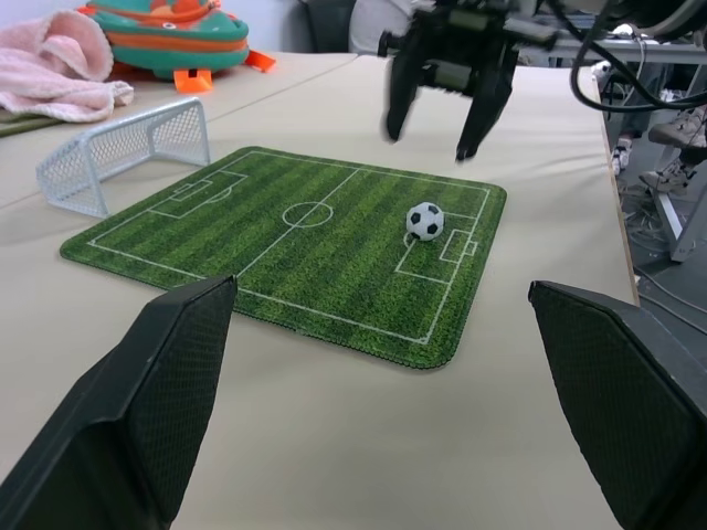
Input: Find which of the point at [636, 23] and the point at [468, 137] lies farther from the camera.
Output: the point at [636, 23]
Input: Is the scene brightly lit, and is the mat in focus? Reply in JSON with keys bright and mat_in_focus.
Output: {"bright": true, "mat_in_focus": true}
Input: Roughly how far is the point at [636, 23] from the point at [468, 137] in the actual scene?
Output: 20.9 centimetres
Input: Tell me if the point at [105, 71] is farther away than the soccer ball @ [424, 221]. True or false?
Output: true
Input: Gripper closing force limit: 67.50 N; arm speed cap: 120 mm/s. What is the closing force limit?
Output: The gripper's closing force limit is 67.50 N.
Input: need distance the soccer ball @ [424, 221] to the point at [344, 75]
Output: 50.3 centimetres
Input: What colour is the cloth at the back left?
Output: Pink
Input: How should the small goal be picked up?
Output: Gently, by its frame
